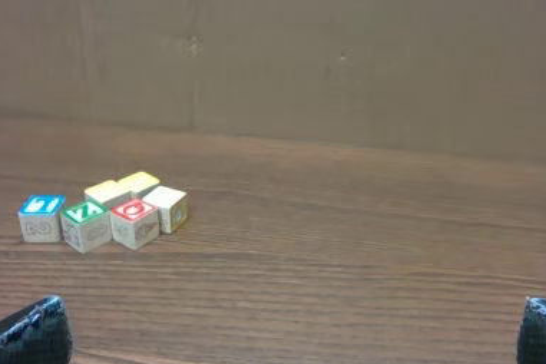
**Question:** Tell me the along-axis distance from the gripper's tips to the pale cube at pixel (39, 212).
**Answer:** 264 millimeters more.

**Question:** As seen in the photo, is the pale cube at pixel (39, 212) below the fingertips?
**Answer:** No.

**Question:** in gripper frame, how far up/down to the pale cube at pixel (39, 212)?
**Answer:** The gripper should go 139 millimeters down.

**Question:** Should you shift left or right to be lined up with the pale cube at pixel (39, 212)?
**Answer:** That's left.

